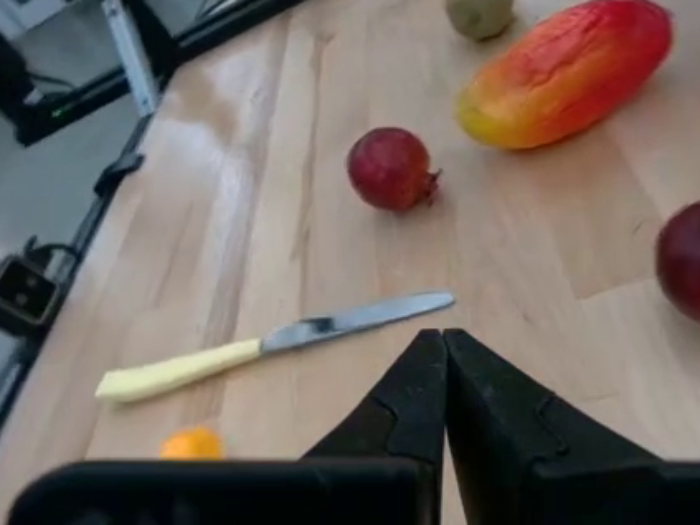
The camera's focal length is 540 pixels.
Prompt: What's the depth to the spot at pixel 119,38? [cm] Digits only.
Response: 68.1

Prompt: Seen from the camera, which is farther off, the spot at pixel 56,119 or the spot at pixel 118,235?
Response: spot at pixel 56,119

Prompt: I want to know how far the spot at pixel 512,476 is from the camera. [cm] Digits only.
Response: 6.1

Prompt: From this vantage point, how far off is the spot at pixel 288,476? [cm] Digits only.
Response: 3.4

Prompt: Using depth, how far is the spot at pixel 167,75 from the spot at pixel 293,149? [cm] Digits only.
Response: 40.4

